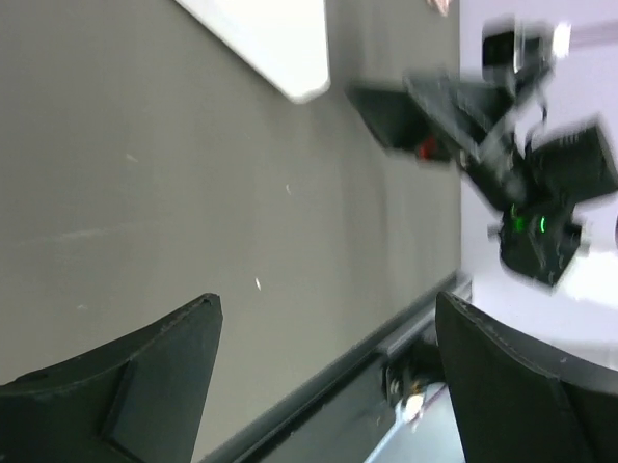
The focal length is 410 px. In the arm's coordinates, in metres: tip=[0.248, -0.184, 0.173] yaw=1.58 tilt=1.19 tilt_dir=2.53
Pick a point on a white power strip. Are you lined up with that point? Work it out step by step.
White power strip: at (278, 36)
Going straight down, the gripper lands at: (111, 280)
Offset right in the image ≈ 0.091 m
Offset up in the image ≈ 0.167 m
Image right, in the arm's axes = (cos(yaw), sin(yaw)) = (cos(1.58), sin(1.58)) = (-0.009, 1.000)
Image up, in the arm's axes = (-sin(yaw), cos(yaw)) = (-1.000, -0.009)
Move = offset right * image right + offset up * image up = 0.091 * (-0.009, 1.000) + 0.167 * (-1.000, -0.009) = (-0.168, 0.089) m
Goal = tip + move = (0.248, -0.184) + (-0.168, 0.089) = (0.080, -0.095) m
Distance to move = sqrt((-0.168)^2 + 0.089^2) = 0.190 m
Lined up (within 0.02 m)? 0.190 >= 0.02, so no
